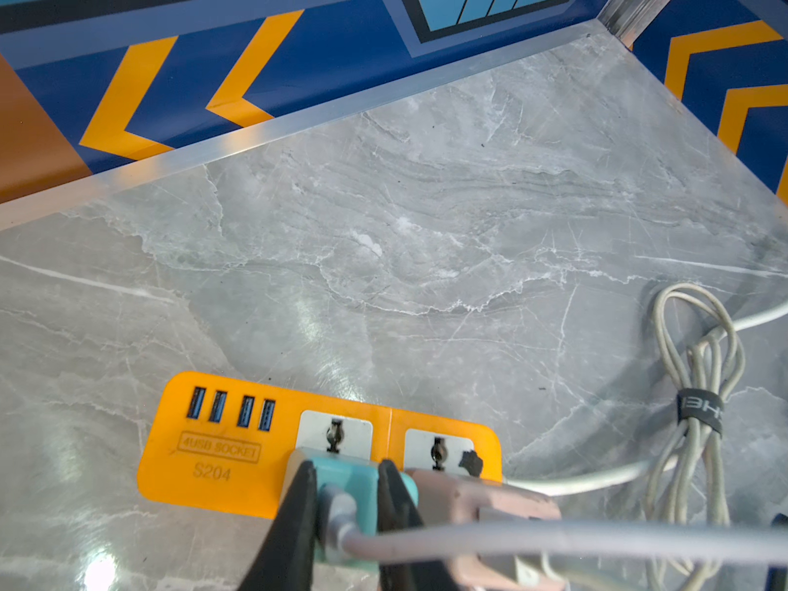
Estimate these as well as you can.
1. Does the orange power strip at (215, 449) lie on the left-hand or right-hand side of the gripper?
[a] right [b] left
b
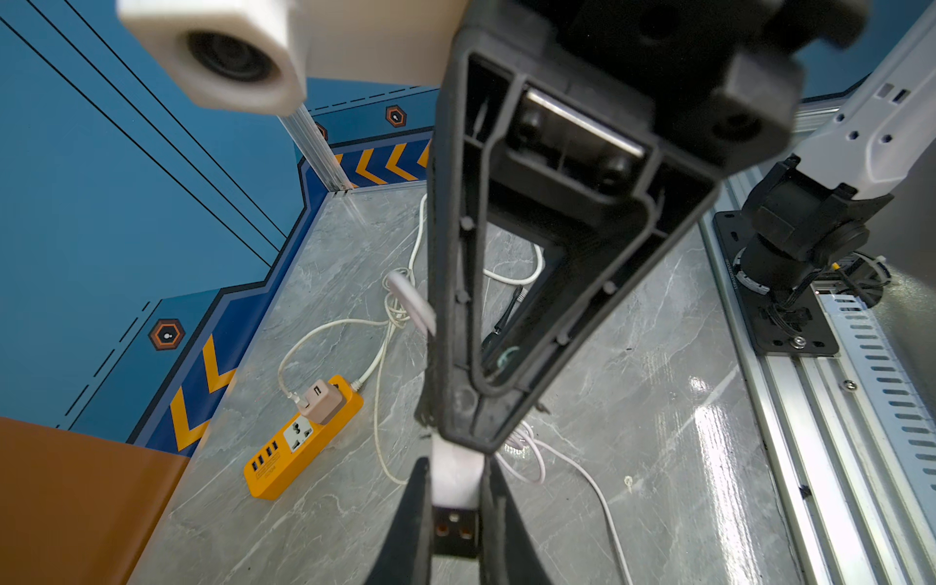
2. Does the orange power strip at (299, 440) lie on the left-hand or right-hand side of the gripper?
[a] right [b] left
b
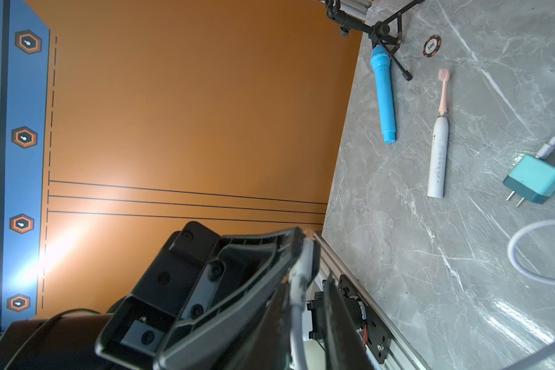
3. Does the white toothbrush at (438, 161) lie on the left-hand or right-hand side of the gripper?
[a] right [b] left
a
